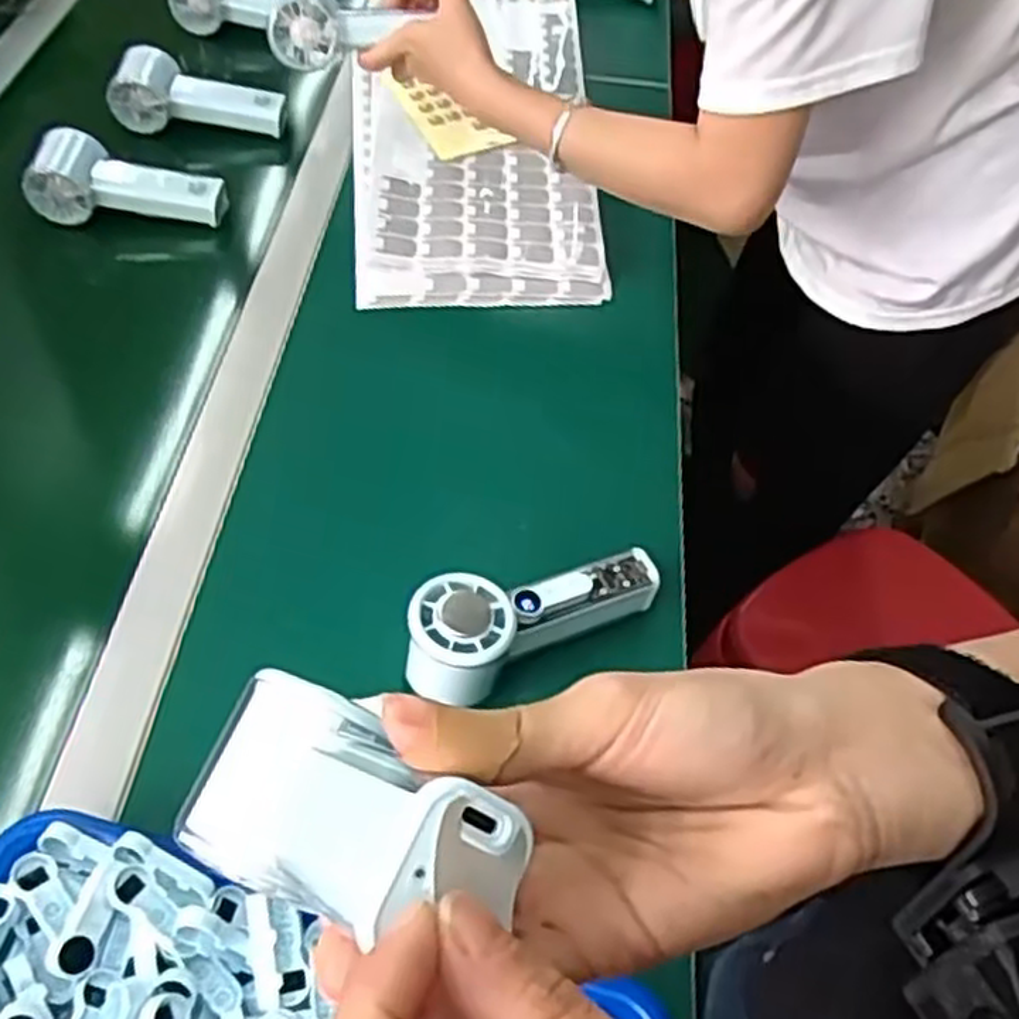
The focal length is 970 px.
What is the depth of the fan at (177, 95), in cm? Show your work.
Edge pixels: (112, 76), (279, 137)
Actual size ≈ 16.3 cm
Apparent size = √((279 - 112)² + (137 - 76)²) = 178 px
Depth = focal length · actual size / apparent size = 970 · 16.3 / 178 = 88.8 cm
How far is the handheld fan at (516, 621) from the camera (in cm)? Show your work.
Edge pixels: (406, 621), (660, 585)
Actual size ≈ 14.4 cm
Apparent size = √((660 - 406)² + (621 - 585)²) = 257 px
Depth = focal length · actual size / apparent size = 970 · 14.4 / 257 = 54.4 cm
